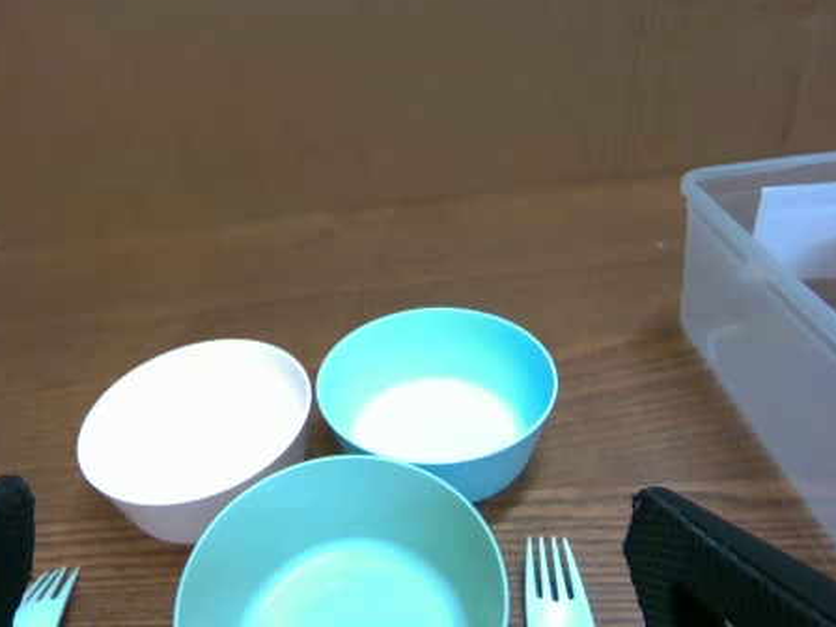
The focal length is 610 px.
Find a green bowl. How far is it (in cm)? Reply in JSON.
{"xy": [353, 543], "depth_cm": 27.3}
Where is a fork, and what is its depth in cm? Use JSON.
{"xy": [45, 598], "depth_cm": 27.0}
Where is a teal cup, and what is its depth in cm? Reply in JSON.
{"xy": [439, 376], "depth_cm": 37.0}
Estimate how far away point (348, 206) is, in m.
0.610
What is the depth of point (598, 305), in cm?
41.7
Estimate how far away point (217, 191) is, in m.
0.607
